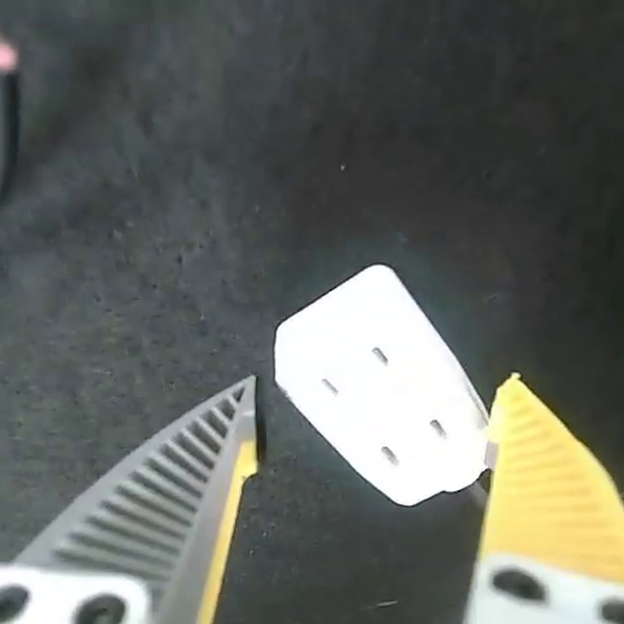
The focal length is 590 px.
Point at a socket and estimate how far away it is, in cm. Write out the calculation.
Location: (385, 385)
Endpoints: (316, 301), (453, 492)
Size in the image = √((453 - 316)² + (492 - 301)²) = 235 px
True size ≈ 4.7 cm
Distance from the camera = focal length · true size / size in the image = 590 · 4.7 / 235 = 11.8 cm
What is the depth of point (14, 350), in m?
0.14
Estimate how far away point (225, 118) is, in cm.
11.2
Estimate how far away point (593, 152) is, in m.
0.11
